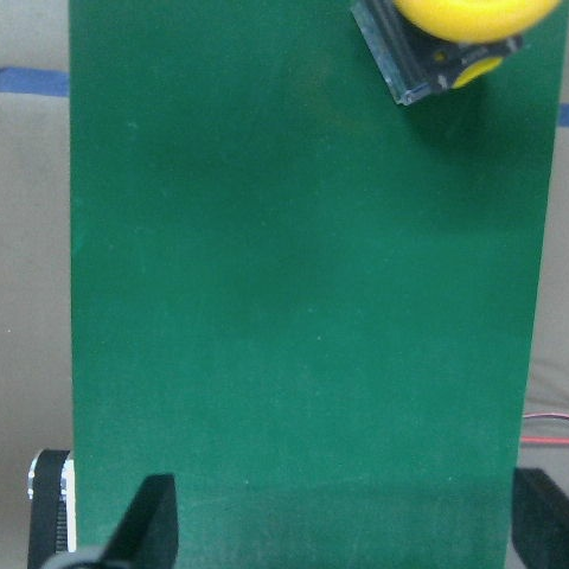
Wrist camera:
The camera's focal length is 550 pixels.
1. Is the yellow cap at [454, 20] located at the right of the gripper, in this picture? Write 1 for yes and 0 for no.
1
